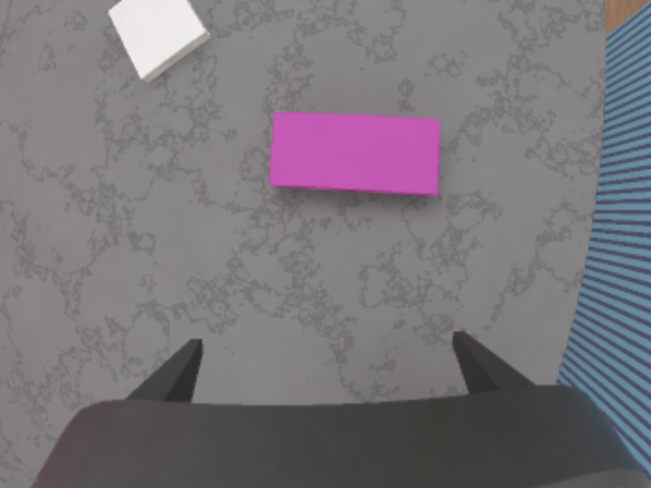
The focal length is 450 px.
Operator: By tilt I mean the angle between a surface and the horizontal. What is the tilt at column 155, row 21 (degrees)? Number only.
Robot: 0
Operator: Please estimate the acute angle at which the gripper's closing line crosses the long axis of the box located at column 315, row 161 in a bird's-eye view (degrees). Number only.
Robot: 5
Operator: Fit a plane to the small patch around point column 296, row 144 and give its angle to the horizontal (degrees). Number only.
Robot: 0
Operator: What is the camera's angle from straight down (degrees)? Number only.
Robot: 8
